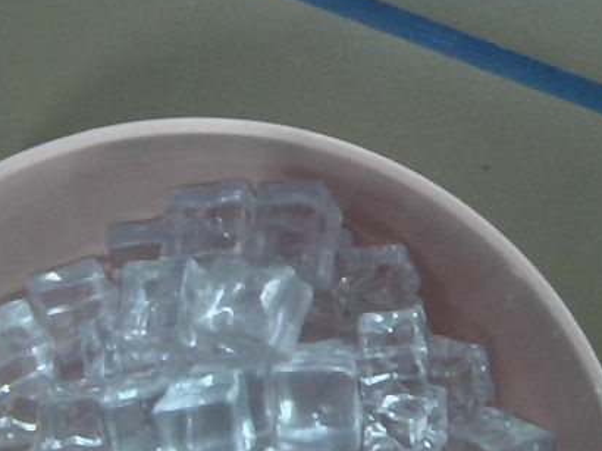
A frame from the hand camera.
larger camera distance the point at (325, 110) or the point at (439, 392): the point at (325, 110)
the point at (11, 390) depth estimate: 0.201 meters
the point at (470, 47) depth: 0.246 meters
the point at (68, 369)-the point at (570, 403) closer to camera: the point at (570, 403)
